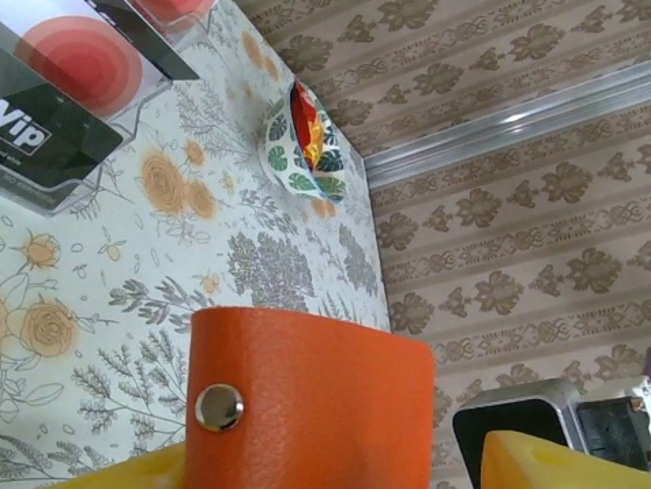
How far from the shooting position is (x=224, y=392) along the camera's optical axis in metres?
0.071

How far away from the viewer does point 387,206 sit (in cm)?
90.4

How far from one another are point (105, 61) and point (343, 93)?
1.741ft

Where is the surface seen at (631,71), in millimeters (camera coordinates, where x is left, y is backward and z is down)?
(-447, -765, -253)

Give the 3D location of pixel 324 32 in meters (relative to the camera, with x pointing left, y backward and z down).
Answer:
(0.000, -0.646, -0.254)

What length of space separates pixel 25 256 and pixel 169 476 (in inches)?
8.64

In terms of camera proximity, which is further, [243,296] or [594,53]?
[594,53]

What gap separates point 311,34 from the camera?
64.8 cm

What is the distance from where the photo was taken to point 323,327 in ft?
0.263

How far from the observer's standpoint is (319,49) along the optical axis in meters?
0.672

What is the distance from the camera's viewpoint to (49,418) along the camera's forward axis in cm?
24.4

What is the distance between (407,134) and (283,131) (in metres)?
0.423

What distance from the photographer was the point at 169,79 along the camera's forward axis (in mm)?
273

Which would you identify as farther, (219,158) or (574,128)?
(574,128)

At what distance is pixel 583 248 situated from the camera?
741mm

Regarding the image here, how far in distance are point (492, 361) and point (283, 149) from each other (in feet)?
1.491

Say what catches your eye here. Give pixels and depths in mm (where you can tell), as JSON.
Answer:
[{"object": "card holder", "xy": [305, 456], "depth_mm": 75}, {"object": "clear tray", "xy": [81, 188]}]

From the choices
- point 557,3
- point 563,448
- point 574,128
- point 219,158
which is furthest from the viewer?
point 574,128
